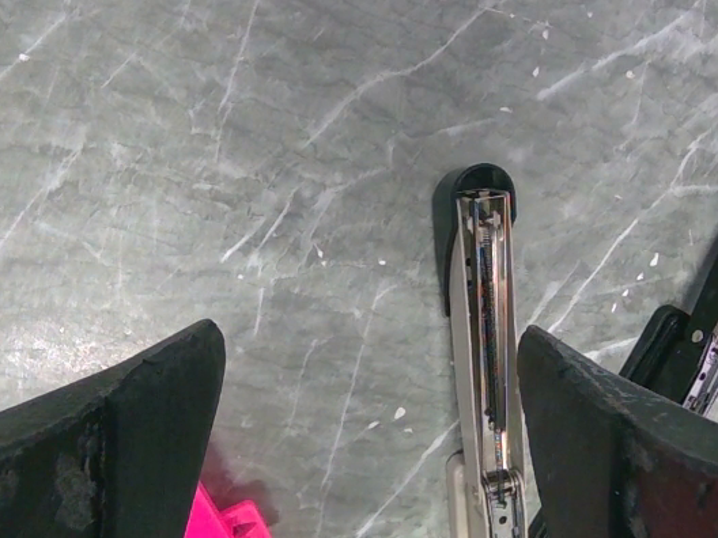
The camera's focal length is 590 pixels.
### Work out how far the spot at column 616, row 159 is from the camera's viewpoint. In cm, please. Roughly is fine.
26 centimetres.

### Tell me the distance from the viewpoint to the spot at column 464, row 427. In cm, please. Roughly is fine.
26 centimetres.

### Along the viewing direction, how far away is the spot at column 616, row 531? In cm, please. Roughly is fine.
8 centimetres.

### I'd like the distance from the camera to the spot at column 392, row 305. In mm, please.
257 millimetres.

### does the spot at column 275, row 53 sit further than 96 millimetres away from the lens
Yes.

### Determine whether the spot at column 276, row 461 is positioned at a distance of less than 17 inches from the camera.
Yes.

